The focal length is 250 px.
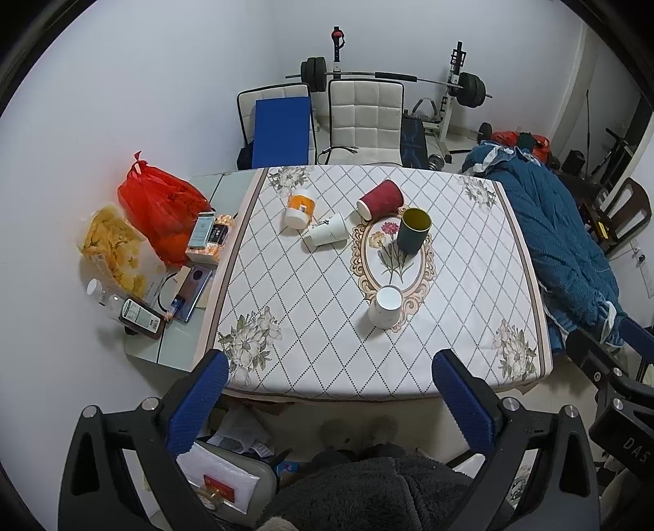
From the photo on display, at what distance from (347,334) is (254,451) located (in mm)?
808

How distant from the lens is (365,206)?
2.033 feet

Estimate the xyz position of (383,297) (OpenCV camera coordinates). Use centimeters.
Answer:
(10.4, 3.8, 46.8)

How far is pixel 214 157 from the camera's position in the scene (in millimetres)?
988

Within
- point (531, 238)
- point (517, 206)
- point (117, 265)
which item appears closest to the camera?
point (117, 265)

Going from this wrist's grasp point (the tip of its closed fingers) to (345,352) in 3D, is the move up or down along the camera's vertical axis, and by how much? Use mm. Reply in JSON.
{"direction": "down", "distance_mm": 122}

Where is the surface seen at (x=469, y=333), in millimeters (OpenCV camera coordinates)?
(323, 130, 503)

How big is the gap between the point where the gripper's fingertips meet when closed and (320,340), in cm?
40.3

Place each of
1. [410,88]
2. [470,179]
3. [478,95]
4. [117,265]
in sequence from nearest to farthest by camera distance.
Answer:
1. [117,265]
2. [470,179]
3. [478,95]
4. [410,88]

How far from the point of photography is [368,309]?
549mm

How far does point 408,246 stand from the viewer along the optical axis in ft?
1.893

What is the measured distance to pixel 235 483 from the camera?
0.549 m

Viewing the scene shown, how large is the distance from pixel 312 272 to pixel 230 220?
274 millimetres

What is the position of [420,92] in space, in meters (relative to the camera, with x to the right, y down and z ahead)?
(0.855, -1.722, 1.753)

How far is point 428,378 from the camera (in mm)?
465

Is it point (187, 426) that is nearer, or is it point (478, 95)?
point (187, 426)

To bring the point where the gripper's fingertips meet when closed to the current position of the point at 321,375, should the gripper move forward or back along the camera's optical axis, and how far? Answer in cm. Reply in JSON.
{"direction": "forward", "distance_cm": 35.4}

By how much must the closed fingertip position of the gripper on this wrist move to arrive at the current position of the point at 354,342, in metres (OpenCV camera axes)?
(0.055, 0.103, 0.385)

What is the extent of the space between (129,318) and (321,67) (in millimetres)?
1998

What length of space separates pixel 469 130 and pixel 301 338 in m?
2.780

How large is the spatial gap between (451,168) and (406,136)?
473 mm

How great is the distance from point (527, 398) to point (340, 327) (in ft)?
4.434

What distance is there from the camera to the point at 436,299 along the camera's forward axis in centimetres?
54.8

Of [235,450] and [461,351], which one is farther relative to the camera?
[235,450]

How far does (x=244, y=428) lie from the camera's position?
93.5 centimetres

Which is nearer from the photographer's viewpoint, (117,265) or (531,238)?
(117,265)

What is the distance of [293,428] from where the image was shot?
103.0 centimetres
